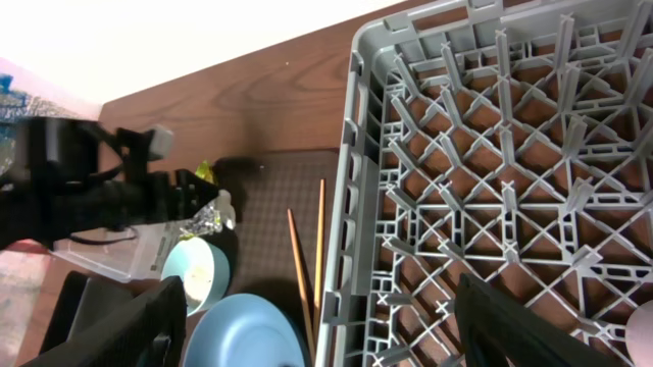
From where the camera sits, does the surface at [491, 70] lie nearer than the surface at [77, 251]?
yes
Judging by depth only, is the surface at [513, 17] nearer to the viewer than the surface at [306, 134]?
yes
Depth-wise, which is further back, the surface at [347, 39] or the surface at [55, 172]?
the surface at [347, 39]
